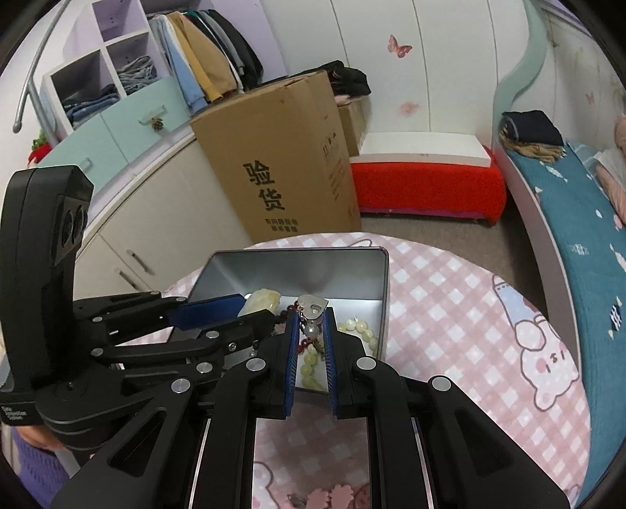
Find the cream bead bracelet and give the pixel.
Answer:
(361, 330)

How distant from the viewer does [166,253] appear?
2.450ft

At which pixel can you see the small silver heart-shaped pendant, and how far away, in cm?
(311, 306), 12.8 cm

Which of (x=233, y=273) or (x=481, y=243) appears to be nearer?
(x=233, y=273)

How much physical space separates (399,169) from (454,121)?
51.8cm

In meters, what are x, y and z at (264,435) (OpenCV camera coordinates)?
(-0.034, 0.135, 0.149)

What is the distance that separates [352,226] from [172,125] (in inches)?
36.34

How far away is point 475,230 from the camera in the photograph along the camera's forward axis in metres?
1.06

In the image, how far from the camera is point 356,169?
1.06m

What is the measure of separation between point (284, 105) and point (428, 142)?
0.81 metres

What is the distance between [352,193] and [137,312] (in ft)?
3.44

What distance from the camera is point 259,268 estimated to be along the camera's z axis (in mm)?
202

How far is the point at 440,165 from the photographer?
912mm

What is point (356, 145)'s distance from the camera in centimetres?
102.4

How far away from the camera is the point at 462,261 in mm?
198

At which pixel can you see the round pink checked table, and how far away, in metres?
(450,313), 0.172 metres

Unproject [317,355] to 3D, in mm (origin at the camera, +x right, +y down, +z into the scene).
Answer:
(7, 76, 182)

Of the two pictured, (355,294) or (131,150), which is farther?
(131,150)

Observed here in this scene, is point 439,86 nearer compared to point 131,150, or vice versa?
point 131,150

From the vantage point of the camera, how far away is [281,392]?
0.07m
